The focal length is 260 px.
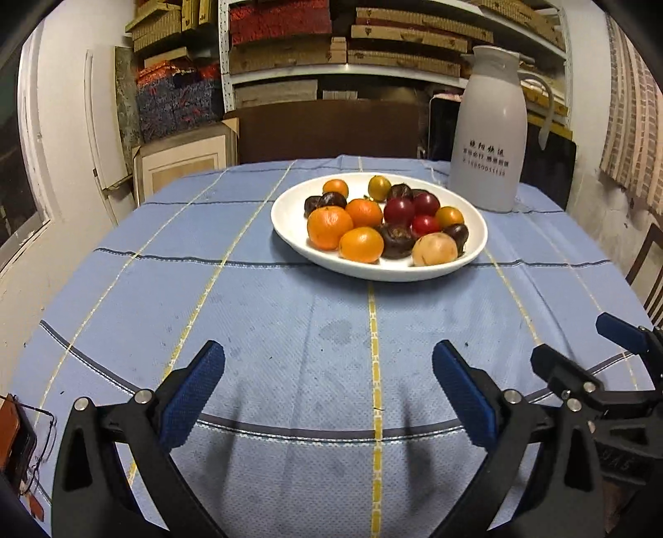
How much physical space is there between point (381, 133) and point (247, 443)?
46.86 inches

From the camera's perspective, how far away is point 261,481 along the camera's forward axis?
0.106 metres

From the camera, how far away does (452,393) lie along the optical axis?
87 millimetres

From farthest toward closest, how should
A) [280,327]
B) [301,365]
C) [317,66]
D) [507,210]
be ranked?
1. [317,66]
2. [507,210]
3. [280,327]
4. [301,365]

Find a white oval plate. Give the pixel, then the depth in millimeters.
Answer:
(291,214), 311 millimeters

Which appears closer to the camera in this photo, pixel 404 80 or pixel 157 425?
pixel 157 425

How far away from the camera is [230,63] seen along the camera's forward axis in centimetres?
80.9

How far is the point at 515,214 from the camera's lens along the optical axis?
0.364m

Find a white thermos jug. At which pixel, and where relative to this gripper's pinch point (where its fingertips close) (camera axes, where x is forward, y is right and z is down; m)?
(489, 136), offset (0.172, 0.257, -0.250)

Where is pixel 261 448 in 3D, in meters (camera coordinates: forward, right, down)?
(0.123, -0.040, 0.106)

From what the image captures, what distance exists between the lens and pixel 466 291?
0.733 feet

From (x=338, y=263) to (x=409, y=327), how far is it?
7.7cm

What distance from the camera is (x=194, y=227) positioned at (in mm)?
337

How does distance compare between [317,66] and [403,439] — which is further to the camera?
[317,66]

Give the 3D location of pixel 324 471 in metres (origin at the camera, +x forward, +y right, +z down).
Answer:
(0.113, -0.002, 0.114)

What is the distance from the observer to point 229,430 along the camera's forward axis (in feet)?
0.429

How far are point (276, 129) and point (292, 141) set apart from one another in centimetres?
9.7

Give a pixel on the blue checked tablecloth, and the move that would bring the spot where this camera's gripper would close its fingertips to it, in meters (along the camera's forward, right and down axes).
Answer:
(291, 331), offset (0.065, -0.029, 0.012)

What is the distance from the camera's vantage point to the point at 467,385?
2.98 inches

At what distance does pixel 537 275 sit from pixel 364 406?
0.264m
